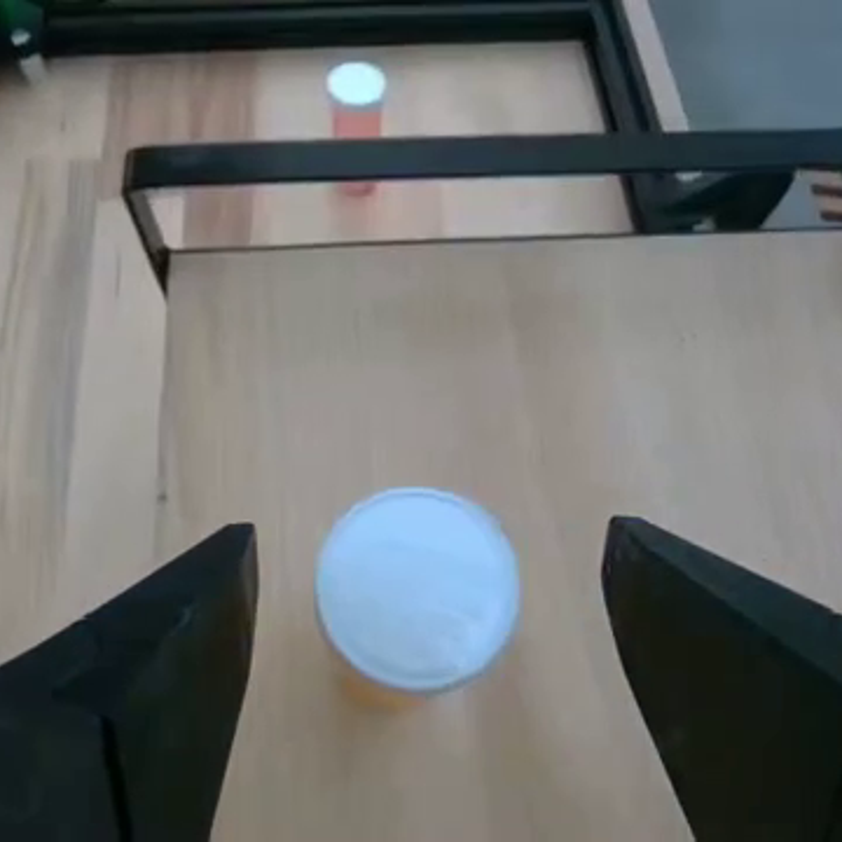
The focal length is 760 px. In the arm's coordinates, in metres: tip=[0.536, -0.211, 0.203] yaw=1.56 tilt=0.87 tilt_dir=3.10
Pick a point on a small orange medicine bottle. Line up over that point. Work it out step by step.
Small orange medicine bottle: at (417, 592)
Where the gripper would land: (433, 553)
Gap right in the picture ≈ -0.004 m
Gap up in the picture ≈ -0.010 m
Picture right, in the arm's axes = (cos(yaw), sin(yaw)) = (cos(1.56), sin(1.56)) = (0.011, 1.000)
Picture up, in the arm's axes = (-sin(yaw), cos(yaw)) = (-1.000, 0.011)
Move = gap right × picture right + gap up × picture up = -0.004 × (0.011, 1.000) + (-0.010) × (-1.000, 0.011) = (0.010, -0.004) m
Goal = tip + move = (0.536, -0.211) + (0.010, -0.004) = (0.546, -0.215) m
Distance to move = √(0.010² + (-0.004)²) = 0.011 m
Lined up before moving (within 0.02 m)? 0.011 < 0.02, so yes
